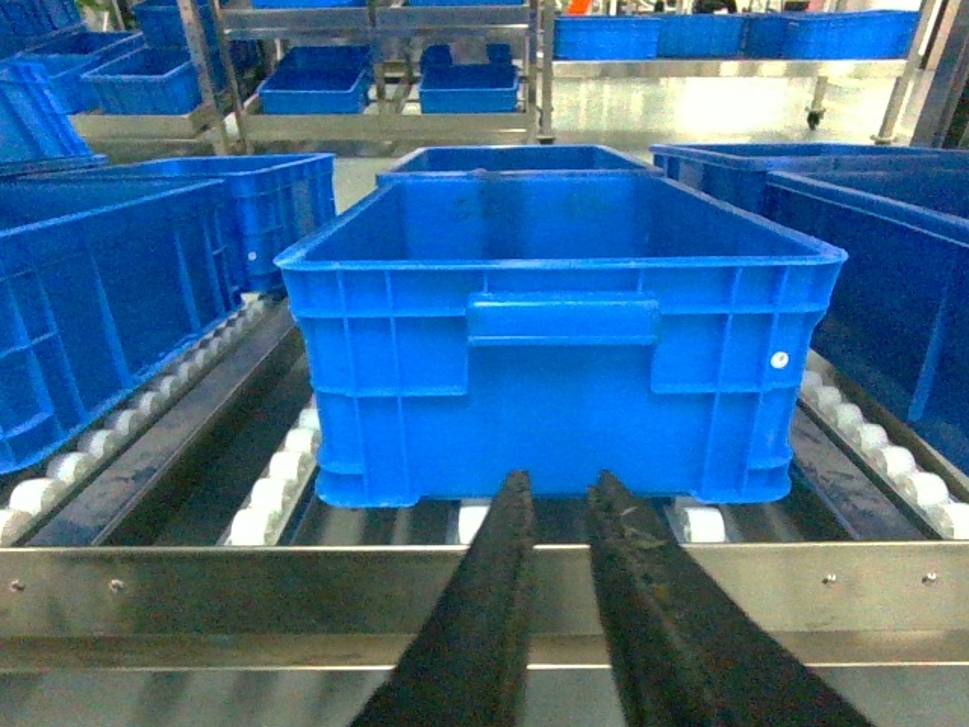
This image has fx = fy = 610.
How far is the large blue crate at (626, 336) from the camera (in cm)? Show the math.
Real size: about 29.0 cm
Edges: (307, 340), (809, 335)
Size in the image = sqrt((809 - 307)^2 + (340 - 335)^2) = 502 px
Depth = focal length * real size / size in the image = 610 * 29.0 / 502 = 35.2 cm
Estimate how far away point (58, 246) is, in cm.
46.4
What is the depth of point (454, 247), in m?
0.736
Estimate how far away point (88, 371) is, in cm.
50.4
